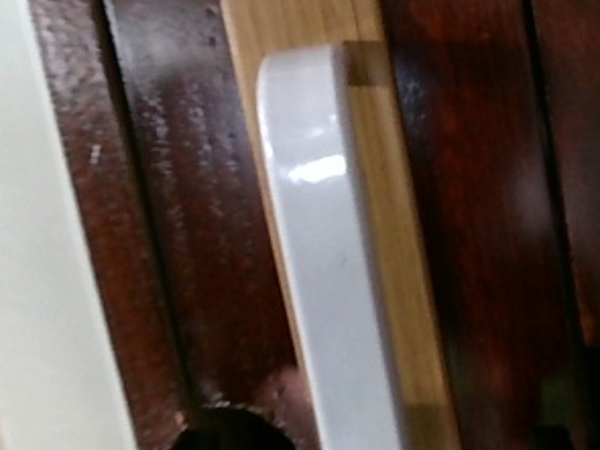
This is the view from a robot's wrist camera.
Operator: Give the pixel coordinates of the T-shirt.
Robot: Not in this picture
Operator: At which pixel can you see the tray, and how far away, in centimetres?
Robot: Not in this picture
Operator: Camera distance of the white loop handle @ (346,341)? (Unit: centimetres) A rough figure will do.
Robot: 13 cm
